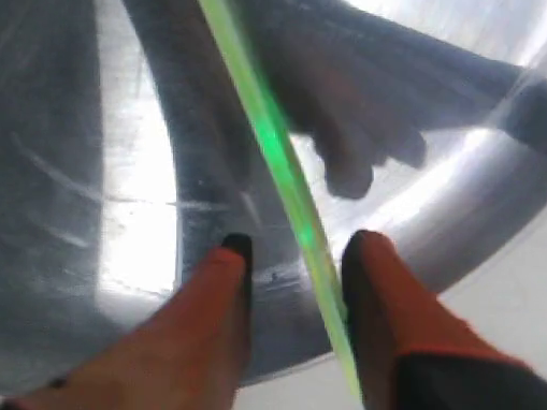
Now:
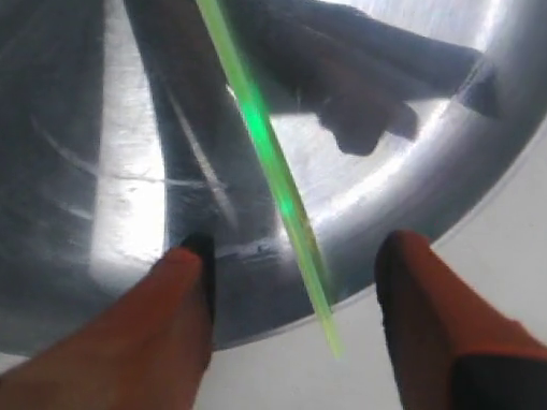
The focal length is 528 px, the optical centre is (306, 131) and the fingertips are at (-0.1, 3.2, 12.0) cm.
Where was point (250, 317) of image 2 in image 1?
[264, 352]
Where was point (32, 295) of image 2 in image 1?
[24, 331]
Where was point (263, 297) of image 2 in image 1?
[279, 329]
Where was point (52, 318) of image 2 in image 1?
[47, 356]
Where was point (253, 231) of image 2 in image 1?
[267, 256]
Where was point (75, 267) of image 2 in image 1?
[72, 300]
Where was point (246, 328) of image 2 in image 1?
[260, 366]
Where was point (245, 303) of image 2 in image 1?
[259, 336]
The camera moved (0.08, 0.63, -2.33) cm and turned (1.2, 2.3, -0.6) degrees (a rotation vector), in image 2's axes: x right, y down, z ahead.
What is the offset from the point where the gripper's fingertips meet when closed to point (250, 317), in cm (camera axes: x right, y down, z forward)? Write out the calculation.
Match in image 1: (264, 352)
Lens distortion: small
Corrected for the turn = (264, 352) rotated by (-1.2, -2.3, 0.6) degrees = (240, 365)
Disparity in y = 365 − 317 = 48 px
Pixels from centre = 365 − 131 = 234 px
Depth = (focal length × move down − pixels from centre × move ahead) / disparity = (528 × 0.63 − 234 × (-2.33)) / 48 = (332.64 − (-545.22)) / 48 = 877.86 / 48 = 18.3 cm
Right of the camera = (x − centre x) × depth / focal length = (250 − 306) × 18.3 / 528 = -1.9 cm
Down from the camera = (y − centre y) × depth / focal length = (317 − 131) × 18.3 / 528 = 6.4 cm
Offset = (right, down, depth) − fingertips = (-1.9, 6.4, 18.3) − (-0.1, 3.2, 12.0) = (-1.8, 3.2, 6.3) cm
Would closing now pinch that exact spot? no
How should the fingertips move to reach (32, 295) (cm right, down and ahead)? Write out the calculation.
Match in image 1: (24, 331)
Lens distortion: small
Corrected for the turn = (24, 331) rotated by (-1.2, -2.3, 0.6) degrees = (-9, 345)
Disparity in y = 345 − 295 = 50 px
Pixels from centre = 345 − 131 = 214 px
Depth = (focal length × move down − pixels from centre × move ahead) / disparity = (528 × 0.63 − 214 × (-2.33)) / 50 = (332.64 − (-498.62)) / 50 = 831.26 / 50 = 16.6 cm
Right of the camera = (x − centre x) × depth / focal length = (32 − 306) × 16.6 / 528 = -8.6 cm
Down from the camera = (y − centre y) × depth / focal length = (295 − 131) × 16.6 / 528 = 5.2 cm
Offset = (right, down, depth) − fingertips = (-8.6, 5.2, 16.6) − (-0.1, 3.2, 12.0) = (-8.5, 2.0, 4.6) cm
Would closing now pinch that exact spot? no
